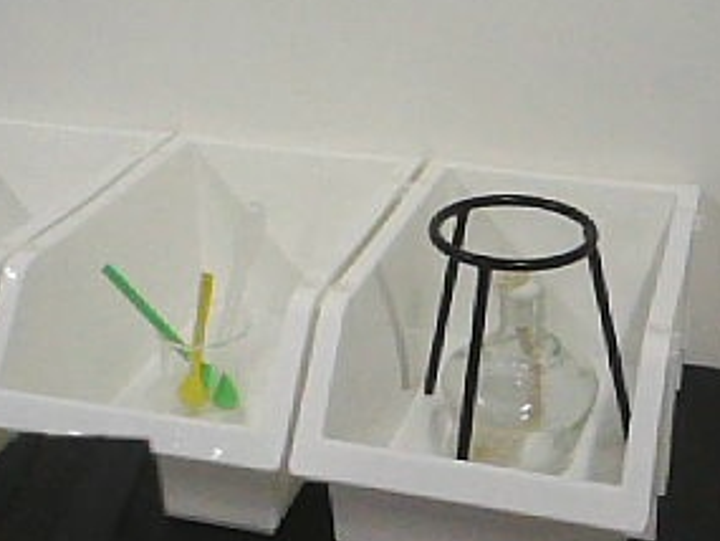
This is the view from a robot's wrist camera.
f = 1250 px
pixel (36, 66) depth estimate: 78.5cm
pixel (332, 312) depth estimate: 56.5cm
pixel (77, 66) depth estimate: 77.7cm
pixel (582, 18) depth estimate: 66.6cm
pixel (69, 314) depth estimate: 64.8cm
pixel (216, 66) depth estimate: 74.8cm
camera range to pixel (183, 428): 56.7cm
